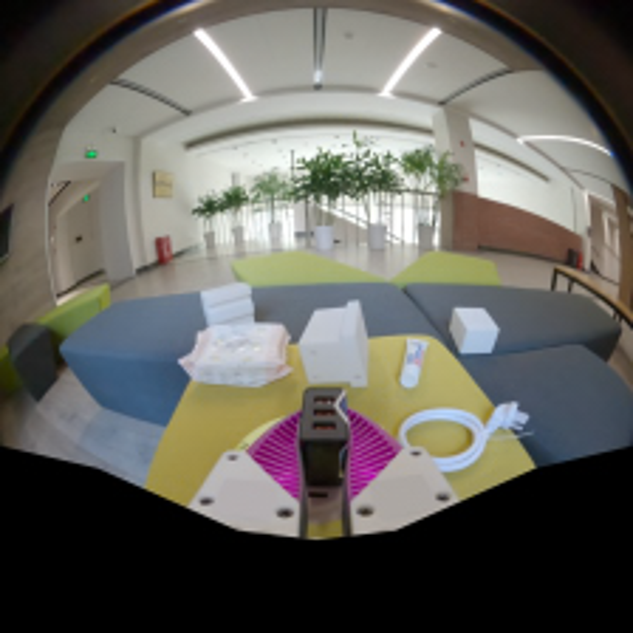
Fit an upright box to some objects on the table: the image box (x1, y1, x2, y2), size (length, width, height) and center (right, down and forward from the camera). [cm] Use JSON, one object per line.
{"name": "white coiled cable", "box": [398, 401, 528, 472], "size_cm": [15.7, 8.3, 2.1], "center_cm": [17.5, 11.9, 21.4]}

